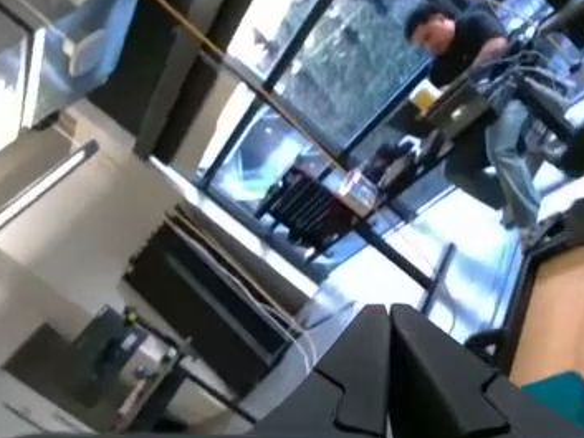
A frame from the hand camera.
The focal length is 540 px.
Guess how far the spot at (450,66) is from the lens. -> It's about 266.5 cm away.
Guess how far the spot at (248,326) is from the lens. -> It's about 491.5 cm away.
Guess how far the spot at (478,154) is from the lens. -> It's about 269.7 cm away.
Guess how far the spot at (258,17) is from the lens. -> It's about 381.4 cm away.
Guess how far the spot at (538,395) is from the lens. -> It's about 49.6 cm away.
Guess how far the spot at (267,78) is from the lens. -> It's about 407.0 cm away.
